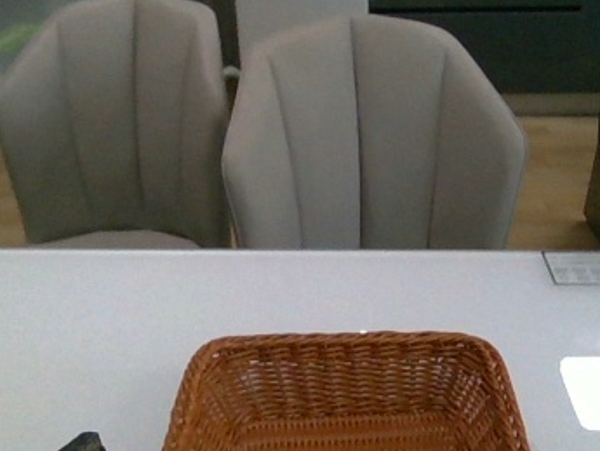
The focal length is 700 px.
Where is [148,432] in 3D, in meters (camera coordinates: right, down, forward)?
(-0.124, 0.169, 0.558)

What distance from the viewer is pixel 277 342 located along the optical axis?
1.792 feet

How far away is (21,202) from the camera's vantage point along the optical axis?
4.634ft

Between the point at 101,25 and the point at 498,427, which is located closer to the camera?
the point at 498,427

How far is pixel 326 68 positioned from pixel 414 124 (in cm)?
16.2

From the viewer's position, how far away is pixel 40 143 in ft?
4.536

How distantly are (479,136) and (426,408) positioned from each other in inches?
23.65

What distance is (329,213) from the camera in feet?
3.787

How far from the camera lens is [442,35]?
1096 millimetres

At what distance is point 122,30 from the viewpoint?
1.332 meters

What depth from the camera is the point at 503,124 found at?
1.031 metres

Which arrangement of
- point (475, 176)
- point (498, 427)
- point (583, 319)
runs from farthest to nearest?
1. point (475, 176)
2. point (583, 319)
3. point (498, 427)

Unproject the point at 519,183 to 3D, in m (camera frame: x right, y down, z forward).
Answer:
(0.332, -0.062, 1.045)

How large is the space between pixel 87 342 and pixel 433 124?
25.60 inches

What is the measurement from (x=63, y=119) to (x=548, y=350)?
1070 mm

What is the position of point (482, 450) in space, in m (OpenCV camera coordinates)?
(0.130, 0.160, 0.475)

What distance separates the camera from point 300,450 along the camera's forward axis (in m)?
0.515

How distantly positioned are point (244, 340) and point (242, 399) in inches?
1.87

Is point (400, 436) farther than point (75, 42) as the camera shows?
No

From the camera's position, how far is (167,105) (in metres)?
1.336

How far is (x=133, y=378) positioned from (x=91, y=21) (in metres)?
0.900

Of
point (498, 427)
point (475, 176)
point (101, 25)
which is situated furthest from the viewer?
point (101, 25)

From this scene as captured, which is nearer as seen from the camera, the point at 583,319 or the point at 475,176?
the point at 583,319
